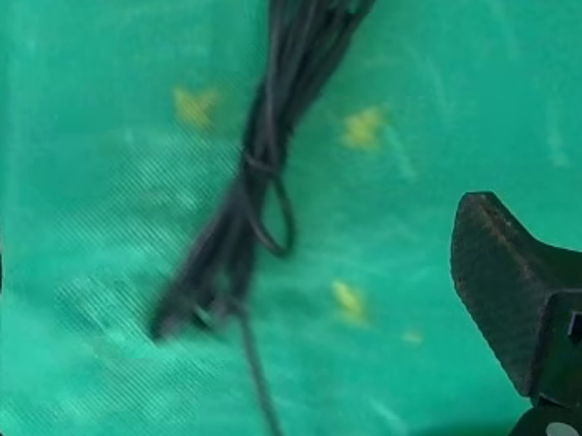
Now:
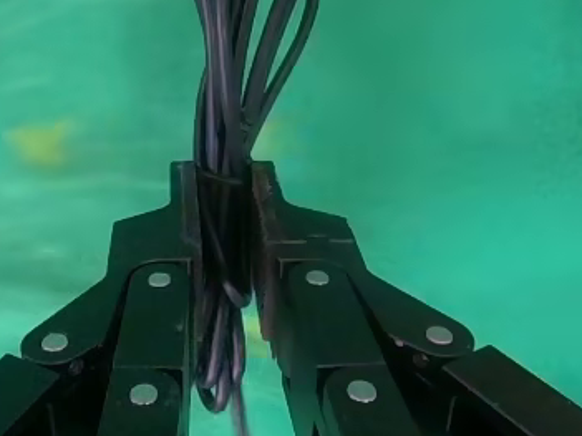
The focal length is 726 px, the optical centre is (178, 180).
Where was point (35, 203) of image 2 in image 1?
[181, 156]
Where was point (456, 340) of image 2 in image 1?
on the gripper
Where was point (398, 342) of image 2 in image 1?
on the gripper
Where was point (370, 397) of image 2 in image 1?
on the gripper
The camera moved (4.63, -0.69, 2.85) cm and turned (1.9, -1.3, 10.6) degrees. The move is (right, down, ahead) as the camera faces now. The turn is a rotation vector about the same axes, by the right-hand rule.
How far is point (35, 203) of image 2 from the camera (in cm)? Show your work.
In image 1: (181, 156)
Lens distortion: small
Without the rotation = (181, 156) rotated by (-1.9, 1.3, -10.6) degrees = (195, 178)
Disparity in x = 195 - 35 = 160 px
Pixels from centre = 195 - 178 = 17 px
Depth = (focal length * move right - pixels from centre * move ahead) / disparity = (726 * 4.63 - 17 * 2.85) / 160 = (3361.38 - 48.45) / 160 = 3312.93 / 160 = 20.7 cm
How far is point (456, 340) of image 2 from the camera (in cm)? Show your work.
In image 1: it moves with the camera, so can't triangulate
Depth by eye ~ 9.9 cm
